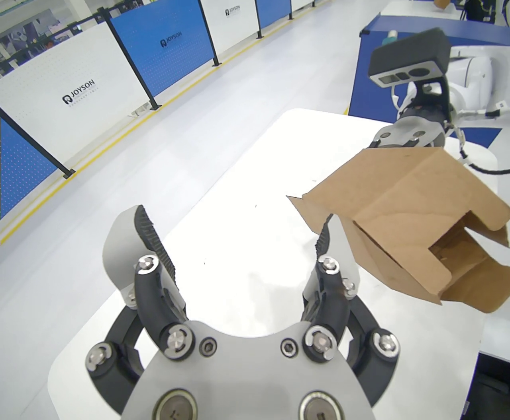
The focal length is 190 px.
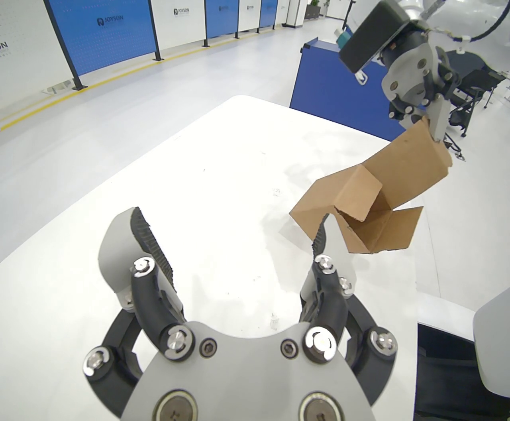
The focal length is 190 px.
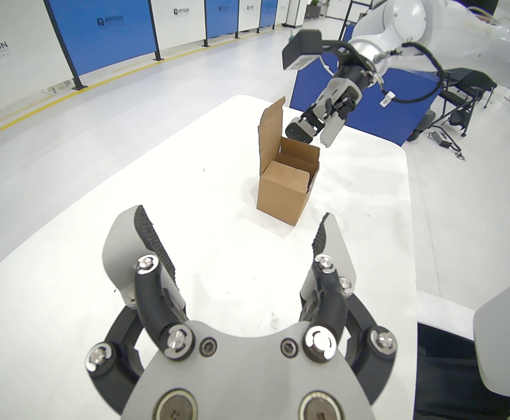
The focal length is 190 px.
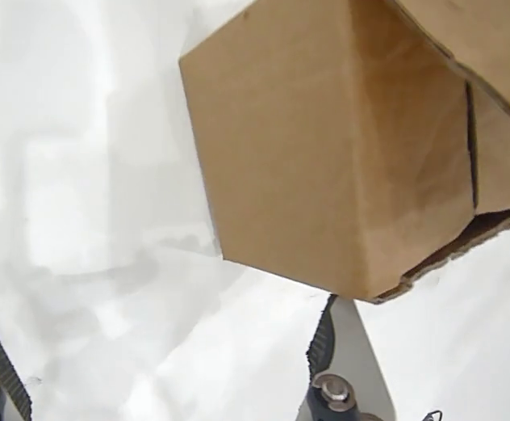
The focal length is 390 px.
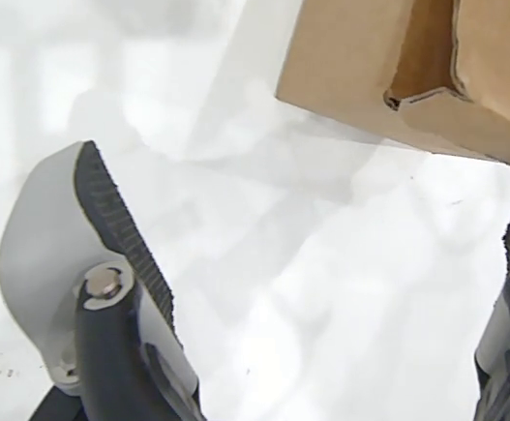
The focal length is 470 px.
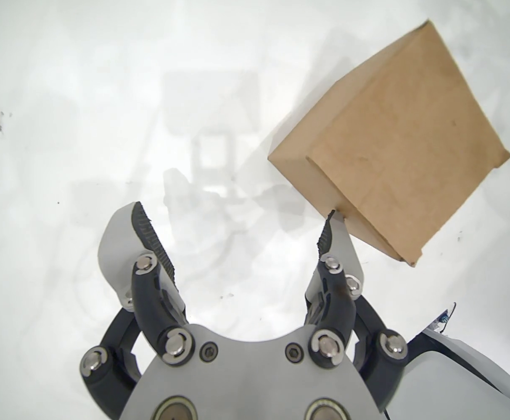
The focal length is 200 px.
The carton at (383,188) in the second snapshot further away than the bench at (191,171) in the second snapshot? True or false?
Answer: False.
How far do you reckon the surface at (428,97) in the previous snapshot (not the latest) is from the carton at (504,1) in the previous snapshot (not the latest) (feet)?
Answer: 0.1
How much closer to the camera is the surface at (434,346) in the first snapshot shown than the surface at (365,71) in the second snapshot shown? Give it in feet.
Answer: 1.8
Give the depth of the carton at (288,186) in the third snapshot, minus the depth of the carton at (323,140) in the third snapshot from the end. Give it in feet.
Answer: 0.6
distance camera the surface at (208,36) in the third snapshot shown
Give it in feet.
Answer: 12.3
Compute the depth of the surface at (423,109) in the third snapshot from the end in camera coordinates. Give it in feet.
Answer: 0.4
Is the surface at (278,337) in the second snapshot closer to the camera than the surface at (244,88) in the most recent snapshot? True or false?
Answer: True.
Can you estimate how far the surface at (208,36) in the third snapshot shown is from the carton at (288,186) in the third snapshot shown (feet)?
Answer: 16.8
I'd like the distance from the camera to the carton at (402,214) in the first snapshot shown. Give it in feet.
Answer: 0.4
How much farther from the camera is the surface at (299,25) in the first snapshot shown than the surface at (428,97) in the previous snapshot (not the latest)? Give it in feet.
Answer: 12.2
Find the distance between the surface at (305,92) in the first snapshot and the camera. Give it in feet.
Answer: 7.0
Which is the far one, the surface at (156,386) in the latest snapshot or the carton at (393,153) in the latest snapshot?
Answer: carton at (393,153) in the latest snapshot
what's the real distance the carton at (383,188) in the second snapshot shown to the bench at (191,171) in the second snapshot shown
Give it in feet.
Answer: 1.2
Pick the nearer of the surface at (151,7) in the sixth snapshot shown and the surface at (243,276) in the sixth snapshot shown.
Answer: surface at (151,7) in the sixth snapshot shown
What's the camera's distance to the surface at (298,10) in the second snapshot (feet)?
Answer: 17.2
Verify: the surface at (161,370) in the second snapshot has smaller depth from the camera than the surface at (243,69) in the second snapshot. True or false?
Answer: True.
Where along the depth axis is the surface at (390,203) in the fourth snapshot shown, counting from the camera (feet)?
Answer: 0.4
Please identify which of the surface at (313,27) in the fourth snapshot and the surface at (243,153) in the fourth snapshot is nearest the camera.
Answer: surface at (313,27) in the fourth snapshot
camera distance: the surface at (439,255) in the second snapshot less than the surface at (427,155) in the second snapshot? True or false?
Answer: False.
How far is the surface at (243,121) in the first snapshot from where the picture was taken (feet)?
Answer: 6.7
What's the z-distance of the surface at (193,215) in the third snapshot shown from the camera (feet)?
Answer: 1.1
